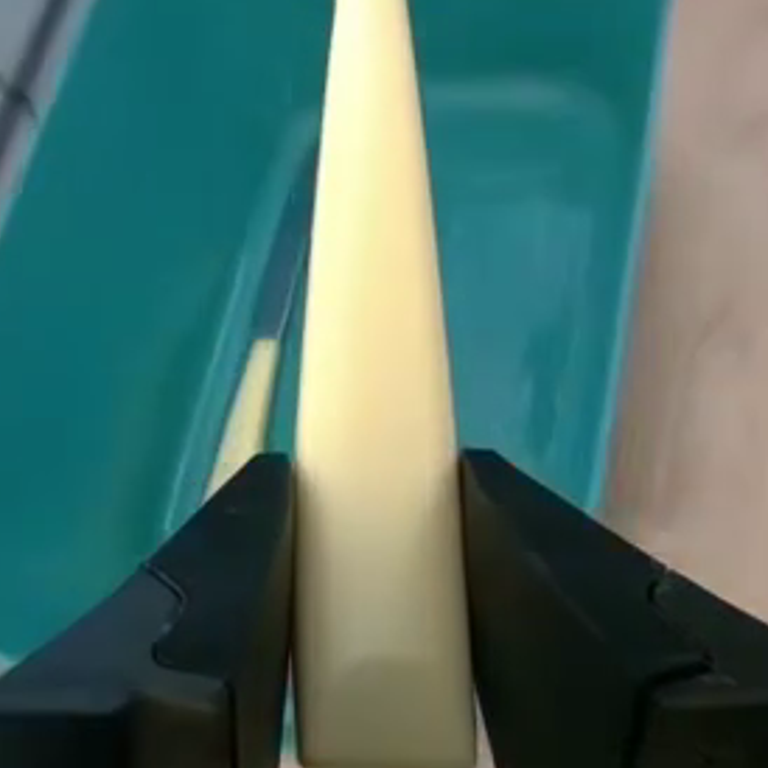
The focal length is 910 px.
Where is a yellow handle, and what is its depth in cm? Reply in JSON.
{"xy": [382, 662], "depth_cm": 9.8}
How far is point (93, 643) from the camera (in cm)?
6.3
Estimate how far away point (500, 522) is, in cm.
8.9
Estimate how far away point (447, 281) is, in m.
0.358
